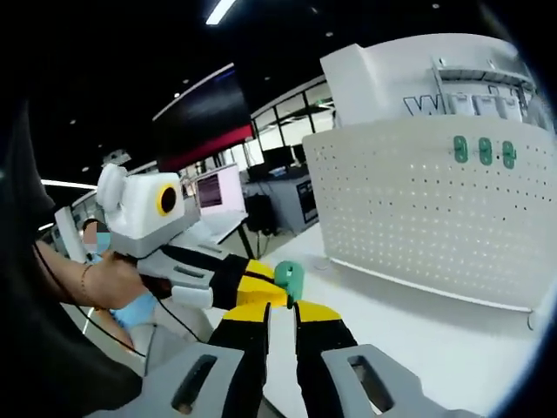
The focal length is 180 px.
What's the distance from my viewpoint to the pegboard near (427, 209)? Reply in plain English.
Around 26.9 cm.
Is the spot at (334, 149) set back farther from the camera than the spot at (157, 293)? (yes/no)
yes
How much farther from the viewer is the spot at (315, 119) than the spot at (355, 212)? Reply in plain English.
My estimate is 322.5 cm.
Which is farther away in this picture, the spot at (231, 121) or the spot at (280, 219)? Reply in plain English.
The spot at (280, 219), by depth.
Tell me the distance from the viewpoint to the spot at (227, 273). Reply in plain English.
Approximately 14.3 cm.
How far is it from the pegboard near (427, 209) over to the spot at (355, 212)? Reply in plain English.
They're about 17.7 cm apart.
